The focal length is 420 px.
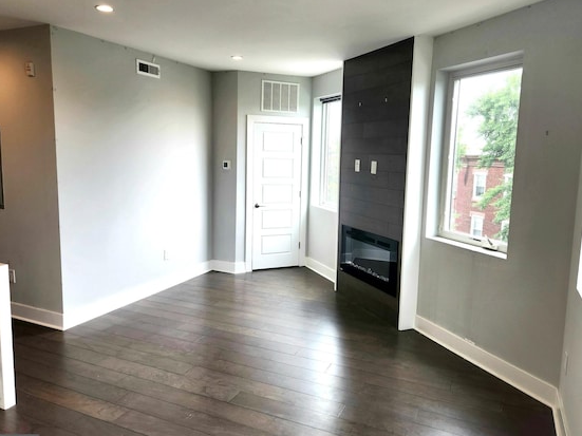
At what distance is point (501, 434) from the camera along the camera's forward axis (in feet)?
7.92

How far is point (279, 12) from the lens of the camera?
9.62 feet

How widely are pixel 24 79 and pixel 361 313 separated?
12.4 feet

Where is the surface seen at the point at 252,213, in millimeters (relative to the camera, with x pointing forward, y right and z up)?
(5603, -510, 59)

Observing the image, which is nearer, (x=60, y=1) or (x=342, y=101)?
(x=60, y=1)

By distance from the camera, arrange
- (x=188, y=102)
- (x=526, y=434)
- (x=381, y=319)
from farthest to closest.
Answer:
(x=188, y=102) → (x=381, y=319) → (x=526, y=434)

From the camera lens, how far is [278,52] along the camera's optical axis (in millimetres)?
4184

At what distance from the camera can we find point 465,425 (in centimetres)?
248

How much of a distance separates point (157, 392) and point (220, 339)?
0.86 m

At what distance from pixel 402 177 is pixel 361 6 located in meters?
1.52

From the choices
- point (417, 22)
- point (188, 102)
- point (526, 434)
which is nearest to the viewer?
point (526, 434)

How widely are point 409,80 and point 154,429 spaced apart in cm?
323

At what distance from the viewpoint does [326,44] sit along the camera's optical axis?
3822 millimetres

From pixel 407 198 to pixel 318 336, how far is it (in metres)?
1.45

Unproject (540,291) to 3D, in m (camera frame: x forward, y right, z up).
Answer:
(2.73, 1.63, -0.48)

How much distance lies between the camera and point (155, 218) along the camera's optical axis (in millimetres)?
4695

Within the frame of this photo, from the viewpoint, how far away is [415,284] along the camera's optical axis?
3834 millimetres

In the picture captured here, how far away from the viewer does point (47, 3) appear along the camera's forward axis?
2.88m

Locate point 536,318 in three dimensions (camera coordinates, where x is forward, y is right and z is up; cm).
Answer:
(277, 163, -66)

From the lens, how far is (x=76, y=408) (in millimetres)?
2596

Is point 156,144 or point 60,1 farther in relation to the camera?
point 156,144

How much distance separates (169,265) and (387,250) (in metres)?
2.58

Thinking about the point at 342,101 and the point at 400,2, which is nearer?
the point at 400,2
